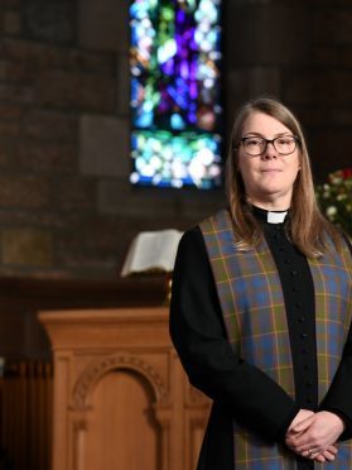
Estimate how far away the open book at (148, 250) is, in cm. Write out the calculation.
Edges: (121, 276), (183, 232)
Real size ≈ 31.5 cm
Size in the image = √((183 − 121)² + (276 − 232)²) = 76 px
Focal length ≈ 2340 px
Depth = focal length × real size / size in the image = 2340 × 31.5 / 76 = 969.9 cm
